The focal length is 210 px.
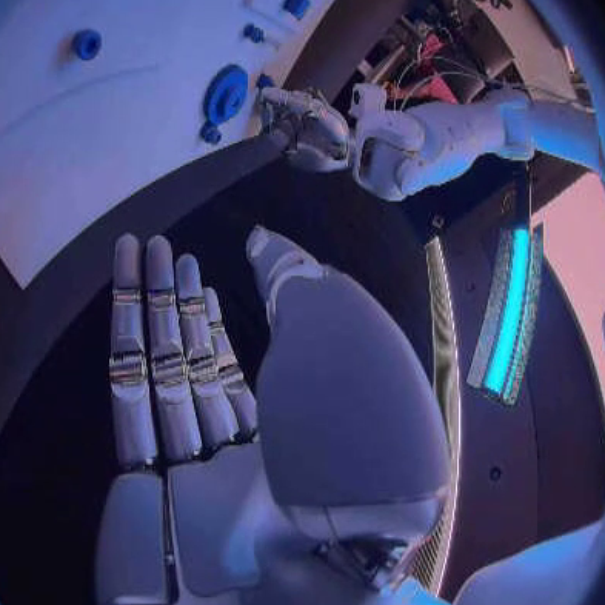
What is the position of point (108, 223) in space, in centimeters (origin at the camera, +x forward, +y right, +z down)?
(15.7, -20.7, -7.4)

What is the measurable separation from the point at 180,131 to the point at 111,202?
0.311ft

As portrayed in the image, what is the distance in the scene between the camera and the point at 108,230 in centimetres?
16.2

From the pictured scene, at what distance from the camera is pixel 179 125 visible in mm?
163

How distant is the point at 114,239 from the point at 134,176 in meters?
0.078

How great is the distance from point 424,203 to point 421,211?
0.265 ft

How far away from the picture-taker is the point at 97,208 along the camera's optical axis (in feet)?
0.410

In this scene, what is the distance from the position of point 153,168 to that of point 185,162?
0.183ft

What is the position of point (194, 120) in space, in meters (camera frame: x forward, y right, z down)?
(0.179, -0.112, -0.165)

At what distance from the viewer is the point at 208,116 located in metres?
0.183

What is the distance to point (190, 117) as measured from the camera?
0.169 metres

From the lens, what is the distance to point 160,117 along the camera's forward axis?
134 mm

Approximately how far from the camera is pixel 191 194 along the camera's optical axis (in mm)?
300

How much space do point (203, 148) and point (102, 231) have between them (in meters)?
0.156

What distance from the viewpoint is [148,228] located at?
24.2 cm

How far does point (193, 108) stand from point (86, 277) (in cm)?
20.0

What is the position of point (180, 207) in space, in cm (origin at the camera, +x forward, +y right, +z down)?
(29.2, -19.6, -13.1)

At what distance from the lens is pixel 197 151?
0.224 m
